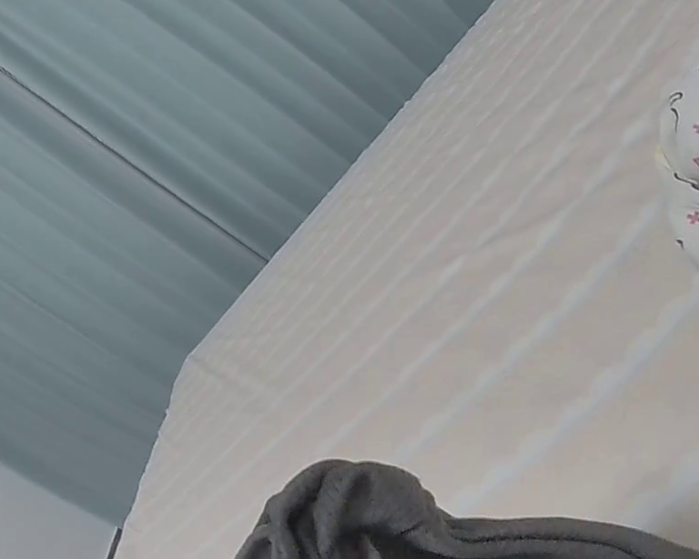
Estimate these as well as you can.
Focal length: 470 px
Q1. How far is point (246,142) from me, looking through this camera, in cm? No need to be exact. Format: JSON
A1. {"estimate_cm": 138}

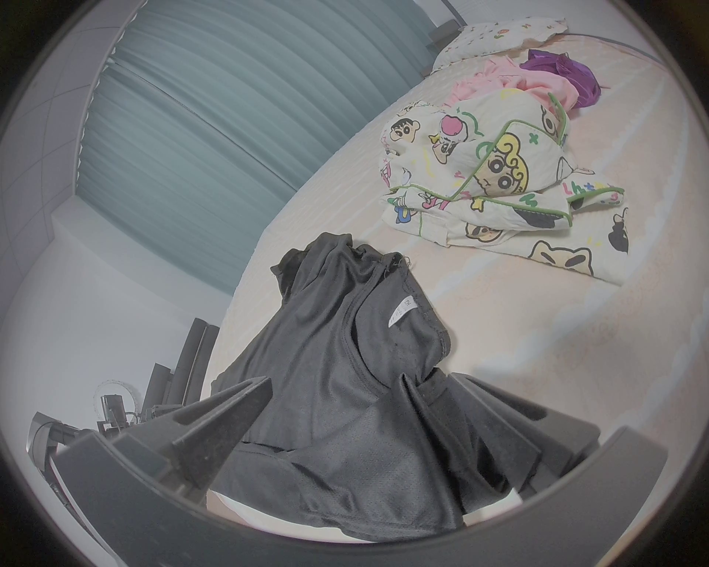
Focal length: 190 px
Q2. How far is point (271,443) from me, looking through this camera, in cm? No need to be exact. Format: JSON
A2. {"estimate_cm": 17}

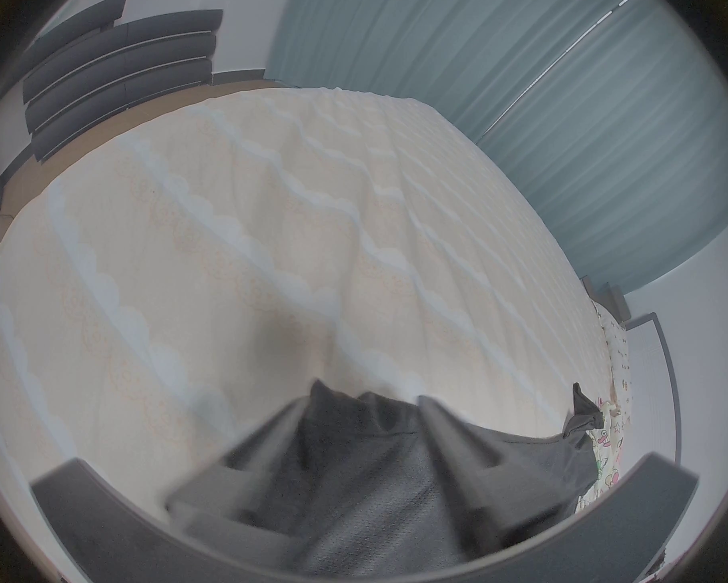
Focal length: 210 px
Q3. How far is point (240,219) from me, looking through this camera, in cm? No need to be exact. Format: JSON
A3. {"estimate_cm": 12}

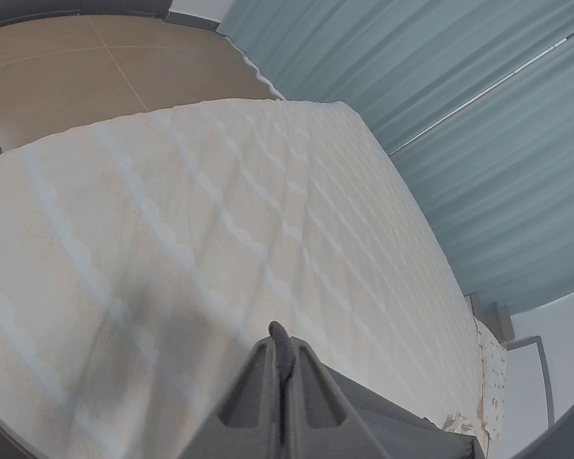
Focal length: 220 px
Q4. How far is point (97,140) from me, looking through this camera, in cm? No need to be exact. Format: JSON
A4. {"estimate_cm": 17}

